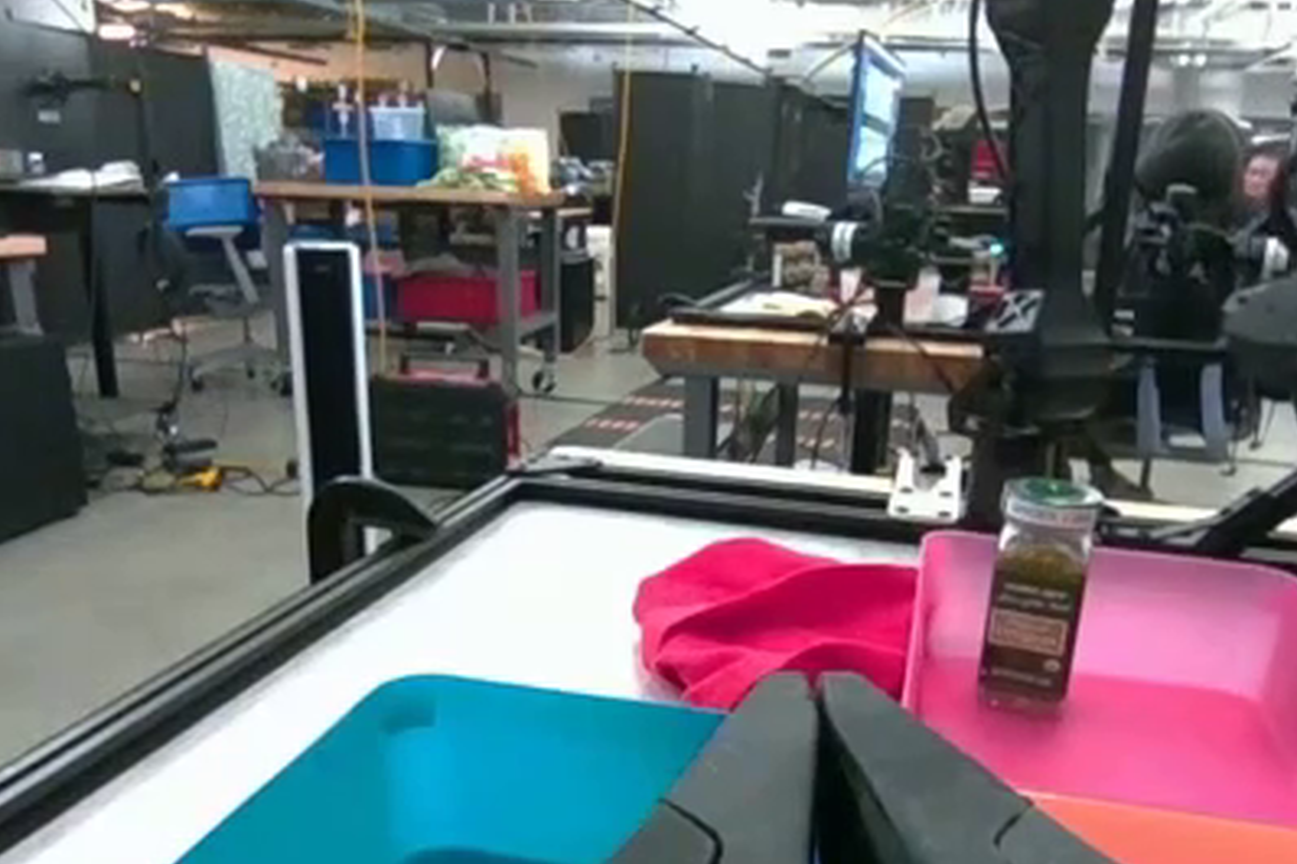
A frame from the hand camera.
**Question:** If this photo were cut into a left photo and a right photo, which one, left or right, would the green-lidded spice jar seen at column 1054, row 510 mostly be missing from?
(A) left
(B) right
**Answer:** A

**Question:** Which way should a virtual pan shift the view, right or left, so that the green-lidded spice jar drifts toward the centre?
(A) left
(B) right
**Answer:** B

